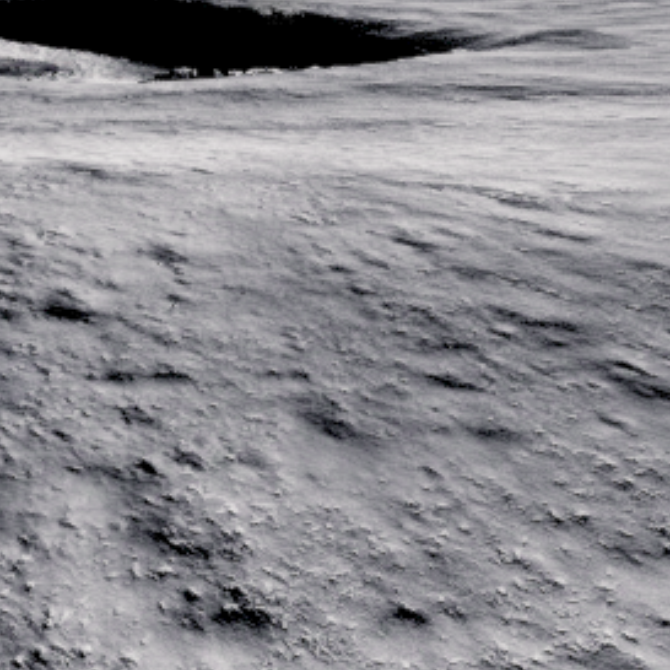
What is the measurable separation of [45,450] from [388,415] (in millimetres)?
4095

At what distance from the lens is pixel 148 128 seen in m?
39.4

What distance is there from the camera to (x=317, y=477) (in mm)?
9043

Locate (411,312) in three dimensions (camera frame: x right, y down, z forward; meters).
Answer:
(1.08, -0.45, 12.95)

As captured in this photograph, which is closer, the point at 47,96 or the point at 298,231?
the point at 298,231

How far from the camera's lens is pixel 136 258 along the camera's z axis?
14.5 meters

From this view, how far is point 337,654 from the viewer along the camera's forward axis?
7045 mm

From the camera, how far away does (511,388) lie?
36.2 ft

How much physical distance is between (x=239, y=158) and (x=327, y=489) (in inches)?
775

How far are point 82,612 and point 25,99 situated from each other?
5325 centimetres

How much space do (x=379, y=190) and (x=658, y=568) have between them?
531 inches

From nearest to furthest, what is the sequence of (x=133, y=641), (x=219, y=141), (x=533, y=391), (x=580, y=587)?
(x=133, y=641) < (x=580, y=587) < (x=533, y=391) < (x=219, y=141)

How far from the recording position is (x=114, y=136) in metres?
35.7

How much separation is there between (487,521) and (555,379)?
3.24 meters

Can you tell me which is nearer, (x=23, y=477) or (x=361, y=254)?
(x=23, y=477)

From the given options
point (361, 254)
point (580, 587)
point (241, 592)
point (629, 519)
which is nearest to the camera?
point (241, 592)

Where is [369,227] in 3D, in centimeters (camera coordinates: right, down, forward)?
(66, -236, 1702)

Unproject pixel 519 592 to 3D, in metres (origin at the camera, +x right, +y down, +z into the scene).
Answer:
(1.45, 2.08, 7.88)

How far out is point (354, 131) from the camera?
125ft

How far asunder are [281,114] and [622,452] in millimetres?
39126

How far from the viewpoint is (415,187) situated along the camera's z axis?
68.3ft

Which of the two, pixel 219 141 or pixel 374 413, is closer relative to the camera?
pixel 374 413

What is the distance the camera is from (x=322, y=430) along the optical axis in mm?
9834
